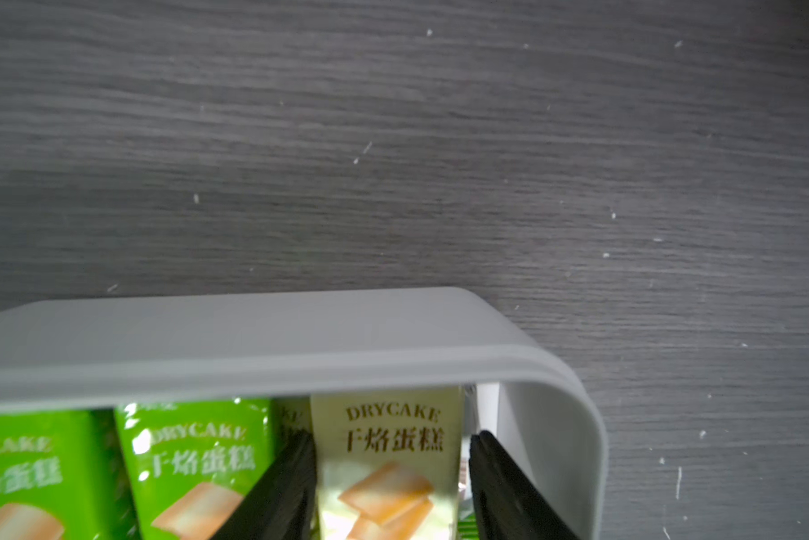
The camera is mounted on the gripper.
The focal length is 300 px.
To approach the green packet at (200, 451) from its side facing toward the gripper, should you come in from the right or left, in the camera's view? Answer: right
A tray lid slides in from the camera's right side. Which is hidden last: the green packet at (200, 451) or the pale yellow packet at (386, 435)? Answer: the green packet
